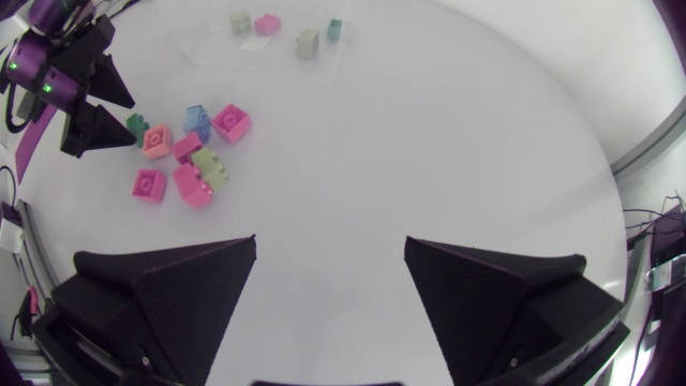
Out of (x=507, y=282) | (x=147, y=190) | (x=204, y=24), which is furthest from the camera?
(x=204, y=24)

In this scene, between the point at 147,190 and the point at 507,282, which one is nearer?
the point at 507,282

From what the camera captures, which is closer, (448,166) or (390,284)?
(390,284)

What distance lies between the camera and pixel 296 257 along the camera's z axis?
205 millimetres

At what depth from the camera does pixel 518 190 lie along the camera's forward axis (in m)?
0.248

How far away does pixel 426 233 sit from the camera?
0.724 ft

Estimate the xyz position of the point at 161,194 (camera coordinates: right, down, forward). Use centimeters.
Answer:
(-18.4, 1.5, 21.4)

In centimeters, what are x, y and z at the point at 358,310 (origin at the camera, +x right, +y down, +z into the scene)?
(2.2, 11.2, 18.9)

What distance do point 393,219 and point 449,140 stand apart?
125 mm

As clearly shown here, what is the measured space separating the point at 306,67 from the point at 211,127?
5.74 inches

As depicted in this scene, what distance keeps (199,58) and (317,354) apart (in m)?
0.416

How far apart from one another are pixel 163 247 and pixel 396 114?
29.7 cm

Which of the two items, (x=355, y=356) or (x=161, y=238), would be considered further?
(x=161, y=238)

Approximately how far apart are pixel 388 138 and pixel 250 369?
272 millimetres

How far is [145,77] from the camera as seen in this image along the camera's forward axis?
0.292 meters

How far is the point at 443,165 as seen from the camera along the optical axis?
0.253 m

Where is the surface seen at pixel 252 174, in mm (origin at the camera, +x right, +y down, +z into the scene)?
(-81, -6, 235)

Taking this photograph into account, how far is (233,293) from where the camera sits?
0.262ft

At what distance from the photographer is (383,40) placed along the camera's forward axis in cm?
34.1

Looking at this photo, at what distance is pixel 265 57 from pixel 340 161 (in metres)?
0.197

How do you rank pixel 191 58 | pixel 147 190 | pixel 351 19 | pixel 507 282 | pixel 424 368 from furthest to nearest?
pixel 351 19
pixel 191 58
pixel 147 190
pixel 424 368
pixel 507 282

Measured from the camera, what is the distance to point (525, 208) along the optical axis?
23.8cm

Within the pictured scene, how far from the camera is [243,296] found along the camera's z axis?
18.7cm
